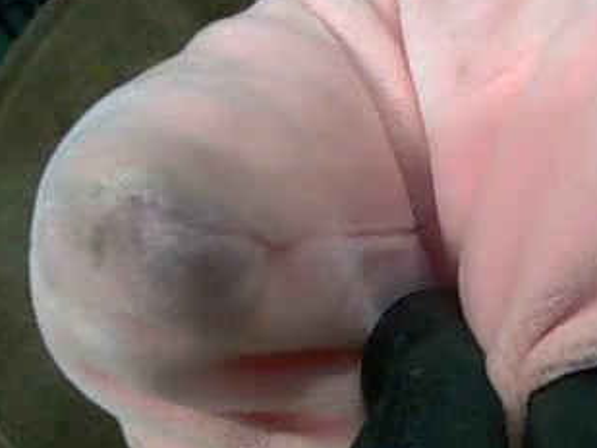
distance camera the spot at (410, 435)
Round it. 6 cm.
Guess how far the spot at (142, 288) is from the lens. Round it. 8 cm.
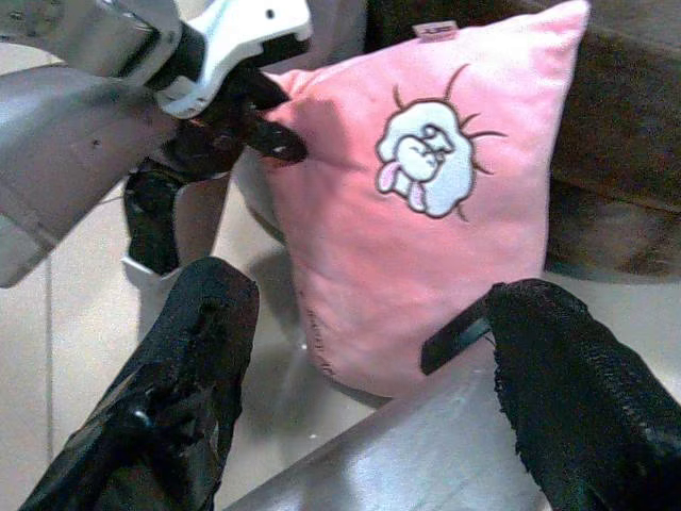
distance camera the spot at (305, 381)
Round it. 55 cm.
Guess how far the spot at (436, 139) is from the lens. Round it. 31 cm.
